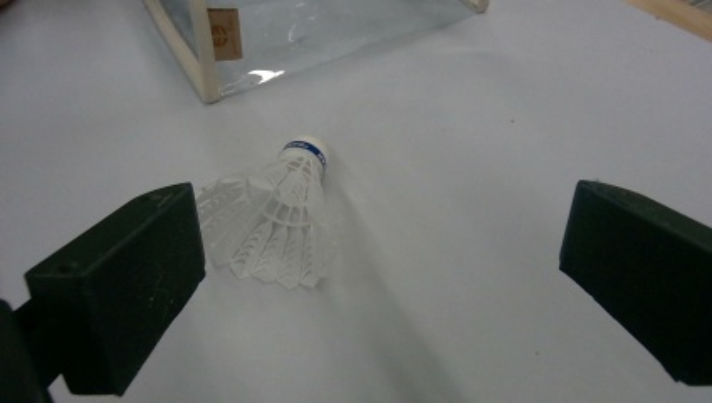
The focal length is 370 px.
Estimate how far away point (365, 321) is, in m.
0.167
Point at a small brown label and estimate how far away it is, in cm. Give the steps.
Position in the image: (224, 17)
Edge pixels: (212, 35), (239, 32)
Size in the image = sqrt((239 - 212)**2 + (35 - 32)**2) = 27 px
Physical size ~ 1.6 cm
Depth = focal length * physical size / size in the image = 370 * 1.6 / 27 = 21.9 cm
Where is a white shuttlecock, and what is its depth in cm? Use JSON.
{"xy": [261, 205], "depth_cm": 20.1}
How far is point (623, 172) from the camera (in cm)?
21.8
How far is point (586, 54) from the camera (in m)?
0.284
